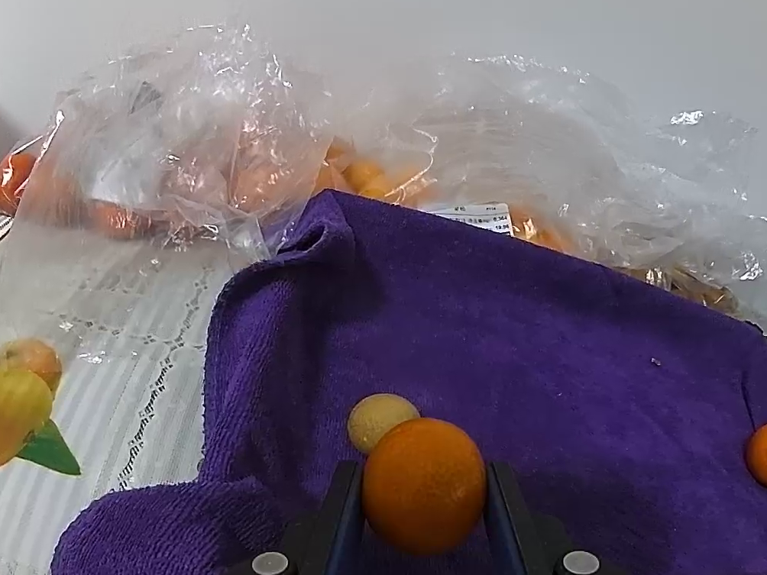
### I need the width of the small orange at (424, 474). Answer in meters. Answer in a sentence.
The breadth of the small orange at (424, 474) is about 0.029 metres.

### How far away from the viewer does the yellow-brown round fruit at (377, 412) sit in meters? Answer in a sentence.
The scene depth at the yellow-brown round fruit at (377, 412) is 0.154 metres.

